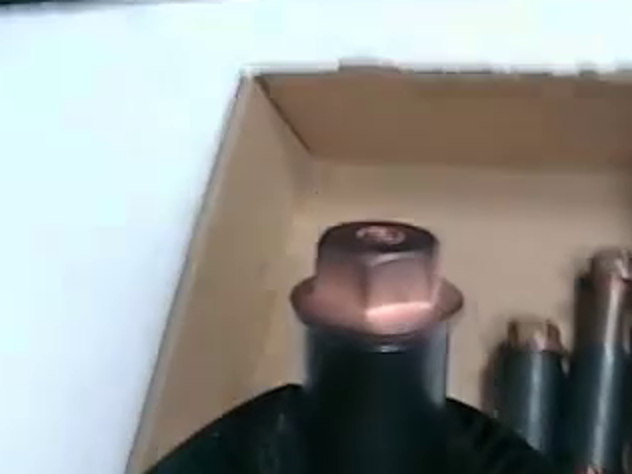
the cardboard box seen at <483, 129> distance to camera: 28.1 cm
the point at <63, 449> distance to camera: 31.6 cm
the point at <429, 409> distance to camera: 12.2 cm
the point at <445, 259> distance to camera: 29.1 cm
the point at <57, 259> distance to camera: 35.6 cm
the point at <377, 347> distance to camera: 11.5 cm
